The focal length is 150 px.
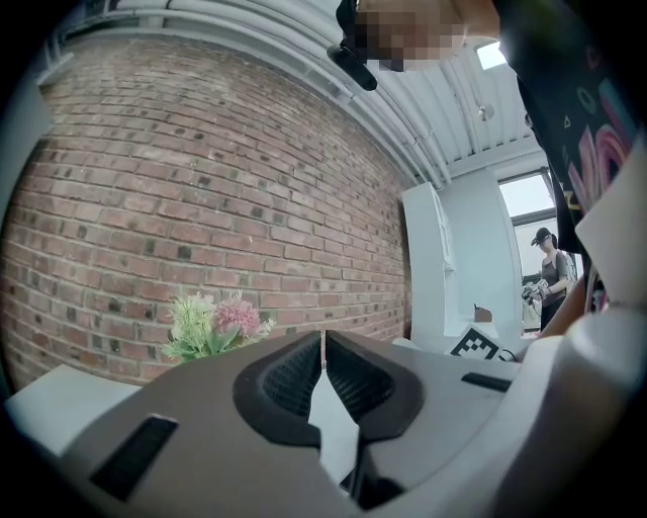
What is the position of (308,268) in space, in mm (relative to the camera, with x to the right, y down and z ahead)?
(-59, 55, 626)

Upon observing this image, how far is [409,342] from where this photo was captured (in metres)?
0.946

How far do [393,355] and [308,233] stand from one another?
61.6 cm

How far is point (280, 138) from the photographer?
24.78 inches

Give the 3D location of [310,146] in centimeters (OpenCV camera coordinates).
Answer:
(-6.9, -61.4, 75.1)

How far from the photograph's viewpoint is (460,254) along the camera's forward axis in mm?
1815

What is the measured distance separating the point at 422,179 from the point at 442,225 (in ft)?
4.939

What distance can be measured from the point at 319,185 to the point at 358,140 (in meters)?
0.823

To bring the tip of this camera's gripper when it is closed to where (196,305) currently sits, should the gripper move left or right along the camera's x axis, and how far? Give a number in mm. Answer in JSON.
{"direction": "left", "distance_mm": 181}

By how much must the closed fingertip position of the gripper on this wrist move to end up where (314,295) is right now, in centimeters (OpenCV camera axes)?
(-4.3, 11.6, 51.4)

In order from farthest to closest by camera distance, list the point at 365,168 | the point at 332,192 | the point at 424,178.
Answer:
the point at 424,178 → the point at 365,168 → the point at 332,192

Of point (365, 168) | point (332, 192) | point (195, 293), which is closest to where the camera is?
point (195, 293)

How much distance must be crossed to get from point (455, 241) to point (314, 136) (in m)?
2.380

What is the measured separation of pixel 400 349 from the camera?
6.8cm

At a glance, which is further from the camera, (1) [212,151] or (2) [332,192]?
(2) [332,192]

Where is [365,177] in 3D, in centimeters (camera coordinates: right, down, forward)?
(31.9, -58.9, 106.0)

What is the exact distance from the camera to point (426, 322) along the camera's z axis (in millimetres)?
998

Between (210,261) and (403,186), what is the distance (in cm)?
200.7

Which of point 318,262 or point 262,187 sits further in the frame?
point 318,262

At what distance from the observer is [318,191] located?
28.83 inches

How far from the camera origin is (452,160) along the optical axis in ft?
6.184

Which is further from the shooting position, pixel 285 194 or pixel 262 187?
pixel 285 194

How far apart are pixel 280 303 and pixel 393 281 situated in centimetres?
89.0

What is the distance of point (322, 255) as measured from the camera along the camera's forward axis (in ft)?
2.247

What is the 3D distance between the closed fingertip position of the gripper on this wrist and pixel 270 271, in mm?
456

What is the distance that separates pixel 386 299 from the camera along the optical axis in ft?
3.254

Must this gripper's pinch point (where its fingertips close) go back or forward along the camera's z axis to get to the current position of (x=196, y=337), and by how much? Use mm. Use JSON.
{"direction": "forward", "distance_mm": 46}
